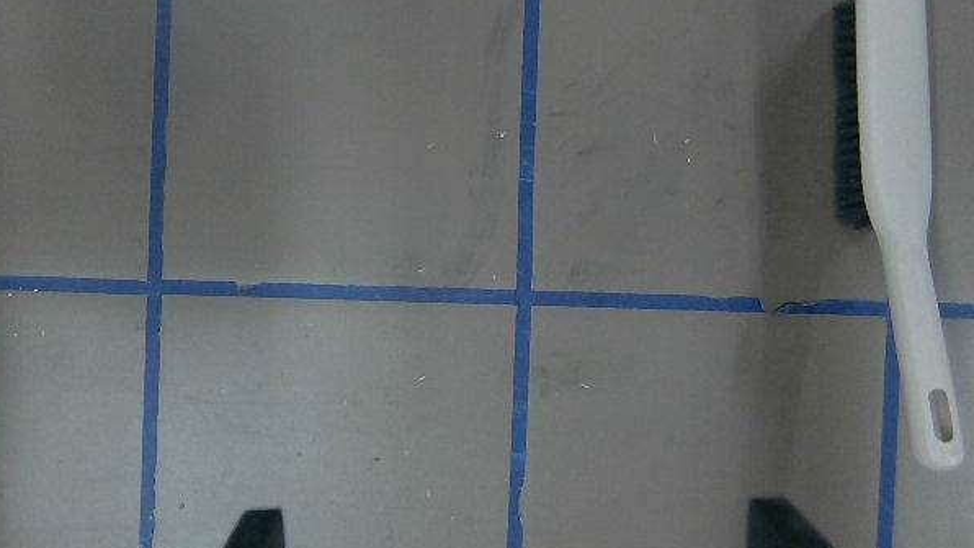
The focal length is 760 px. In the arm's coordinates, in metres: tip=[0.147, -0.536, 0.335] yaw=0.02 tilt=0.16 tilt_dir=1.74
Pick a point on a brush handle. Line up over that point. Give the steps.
Brush handle: at (929, 391)
Spot straight below the gripper: (491, 365)
Offset right in the picture ≈ 0.233 m
Offset up in the picture ≈ -0.009 m
Picture right, in the arm's axes = (cos(yaw), sin(yaw)) = (cos(0.02), sin(0.02)) = (1.000, 0.020)
Picture up, in the arm's axes = (-sin(yaw), cos(yaw)) = (-0.020, 1.000)
Move = offset right × picture right + offset up × picture up = 0.233 × (1.000, 0.020) + (-0.009) × (-0.020, 1.000) = (0.233, -0.004) m
Target = tip + move = (0.147, -0.536) + (0.233, -0.004) = (0.380, -0.540) m
Distance to move = √(0.233² + (-0.004)²) = 0.233 m
Already lined up (within 0.02 m)? 0.233 ≥ 0.02, so no
